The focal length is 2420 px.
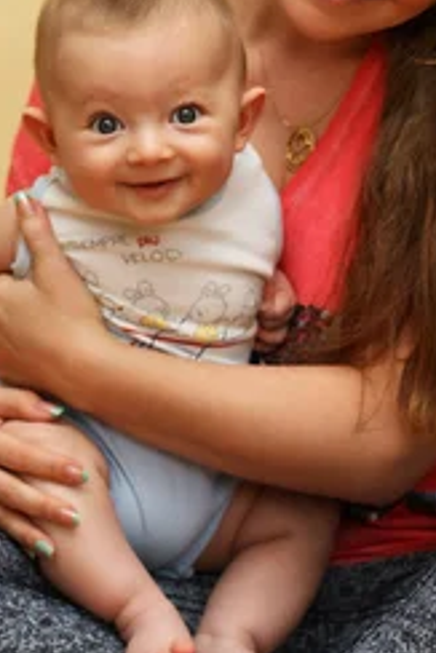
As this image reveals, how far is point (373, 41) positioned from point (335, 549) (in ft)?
1.35

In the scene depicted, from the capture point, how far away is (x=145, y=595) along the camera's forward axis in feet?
5.79

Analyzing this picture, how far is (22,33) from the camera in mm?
3149

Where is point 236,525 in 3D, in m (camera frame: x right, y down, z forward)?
(0.01, 0.15, 1.88)

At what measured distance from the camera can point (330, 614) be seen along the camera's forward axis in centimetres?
194

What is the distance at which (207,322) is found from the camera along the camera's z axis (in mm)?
1837

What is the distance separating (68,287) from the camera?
1.82m

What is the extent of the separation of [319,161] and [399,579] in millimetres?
337

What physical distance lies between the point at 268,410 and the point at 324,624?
0.24 m

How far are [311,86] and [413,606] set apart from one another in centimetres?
46

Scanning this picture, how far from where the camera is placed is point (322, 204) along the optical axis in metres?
1.90

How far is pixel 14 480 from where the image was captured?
1.78m

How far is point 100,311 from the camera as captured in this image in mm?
1840

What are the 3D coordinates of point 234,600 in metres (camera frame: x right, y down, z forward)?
(0.01, 0.21, 1.83)

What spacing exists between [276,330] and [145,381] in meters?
0.15

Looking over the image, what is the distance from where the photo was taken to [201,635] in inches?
71.9

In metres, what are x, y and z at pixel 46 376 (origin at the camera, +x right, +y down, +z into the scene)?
(-0.13, 0.04, 1.81)

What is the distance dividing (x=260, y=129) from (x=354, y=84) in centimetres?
8
